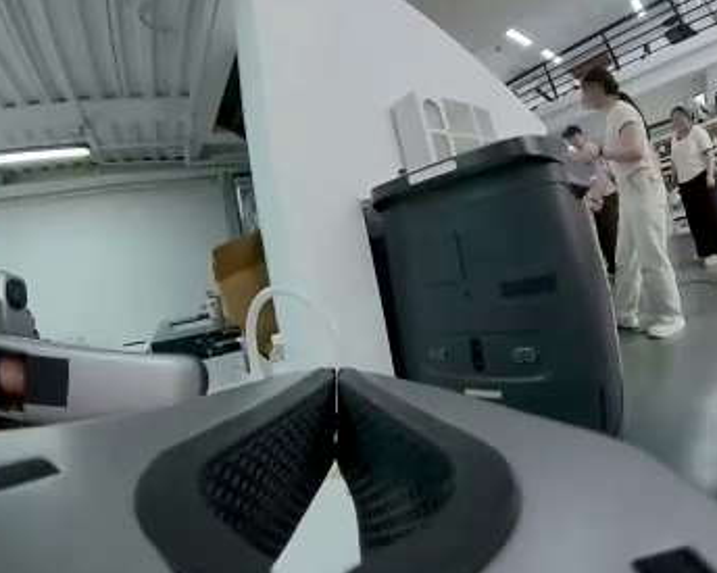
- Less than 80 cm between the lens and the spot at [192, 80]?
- Nope.
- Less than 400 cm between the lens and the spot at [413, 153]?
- Yep.
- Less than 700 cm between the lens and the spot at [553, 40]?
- Yep.
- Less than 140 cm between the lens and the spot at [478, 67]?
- Nope.
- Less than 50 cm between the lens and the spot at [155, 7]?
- Nope.
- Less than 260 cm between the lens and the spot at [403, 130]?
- Yep.
